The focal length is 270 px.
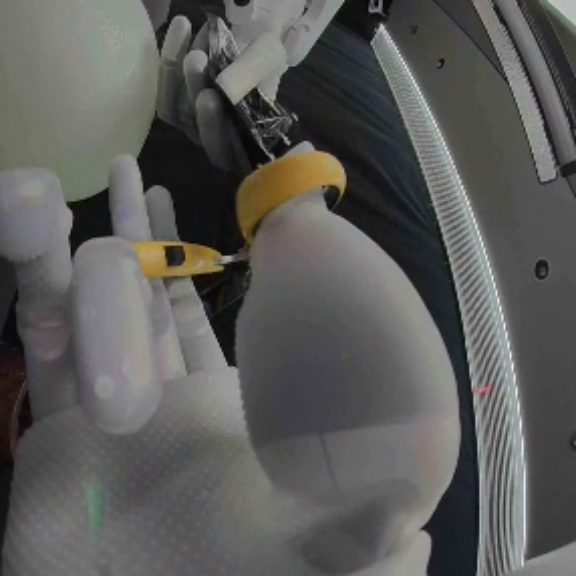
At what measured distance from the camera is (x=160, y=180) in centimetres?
77.4

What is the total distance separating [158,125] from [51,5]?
87.1 cm

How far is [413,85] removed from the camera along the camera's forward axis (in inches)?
73.29

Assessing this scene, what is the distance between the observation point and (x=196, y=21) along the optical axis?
1.106 metres

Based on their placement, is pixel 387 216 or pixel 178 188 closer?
pixel 178 188

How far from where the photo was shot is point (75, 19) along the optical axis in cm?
8.8

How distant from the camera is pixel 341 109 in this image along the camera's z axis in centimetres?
151.8

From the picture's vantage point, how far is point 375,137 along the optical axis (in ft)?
5.308

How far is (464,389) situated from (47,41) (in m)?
1.706

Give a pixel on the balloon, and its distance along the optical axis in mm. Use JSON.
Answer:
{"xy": [61, 63], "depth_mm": 94}

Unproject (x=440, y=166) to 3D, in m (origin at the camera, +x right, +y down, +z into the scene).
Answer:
(1.072, -0.628, 1.670)

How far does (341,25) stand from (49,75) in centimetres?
287.3

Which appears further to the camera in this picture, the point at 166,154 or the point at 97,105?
the point at 166,154

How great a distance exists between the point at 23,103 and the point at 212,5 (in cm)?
173.0

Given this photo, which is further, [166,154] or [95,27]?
[166,154]

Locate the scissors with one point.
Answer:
(293, 184)

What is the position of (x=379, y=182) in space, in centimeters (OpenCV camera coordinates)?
(53.3, -46.4, 147.1)

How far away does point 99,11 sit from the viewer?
0.098 metres

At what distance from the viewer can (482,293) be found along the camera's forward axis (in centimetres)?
138.9
